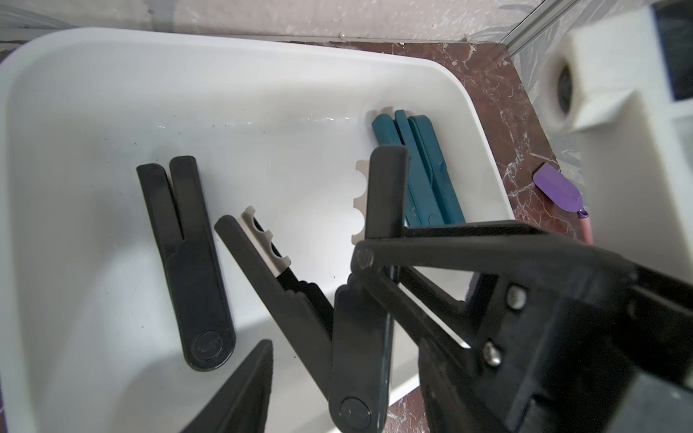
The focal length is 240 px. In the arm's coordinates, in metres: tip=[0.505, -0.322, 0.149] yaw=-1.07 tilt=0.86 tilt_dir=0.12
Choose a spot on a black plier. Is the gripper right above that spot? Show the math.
Black plier: pixel (360, 338)
Going straight down, the gripper lands at: (329, 345)
Gap right in the image ≈ 0.011 m
Gap up in the image ≈ 0.003 m
Image right, in the arm's axes = (cos(yaw), sin(yaw)) = (cos(-1.07), sin(-1.07)) = (0.480, -0.877)
Image up, in the arm's axes = (-sin(yaw), cos(yaw)) = (0.877, 0.480)
Move = gap right · image right + gap up · image up = 0.011 · (0.480, -0.877) + 0.003 · (0.877, 0.480) = (0.008, -0.008) m
Goal = tip + move = (0.505, -0.322) + (0.008, -0.008) = (0.513, -0.330) m
Length of the move = √(0.008² + (-0.008)²) = 0.011 m
Lined up (within 0.02 m)? 0.011 < 0.02, so yes
